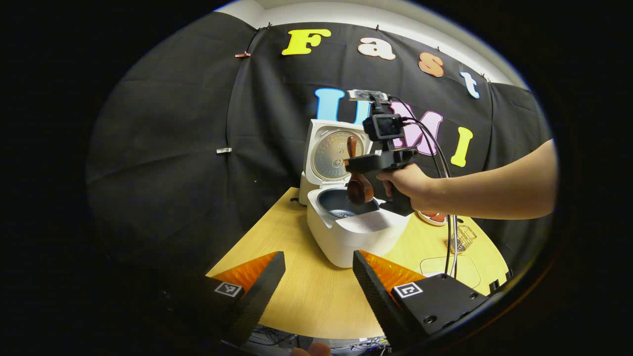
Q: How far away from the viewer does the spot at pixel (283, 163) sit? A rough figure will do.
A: 0.92 metres.
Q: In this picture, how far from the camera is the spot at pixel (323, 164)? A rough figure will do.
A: 0.54 metres.
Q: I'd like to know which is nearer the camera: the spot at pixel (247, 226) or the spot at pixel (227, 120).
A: The spot at pixel (227, 120).
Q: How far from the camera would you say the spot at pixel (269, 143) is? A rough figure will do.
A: 0.88 metres.
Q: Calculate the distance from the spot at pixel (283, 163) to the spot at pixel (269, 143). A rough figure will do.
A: 0.16 metres.
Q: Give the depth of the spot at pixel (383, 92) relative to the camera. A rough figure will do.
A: 0.69 metres.
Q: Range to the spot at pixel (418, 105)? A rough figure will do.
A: 0.68 metres.
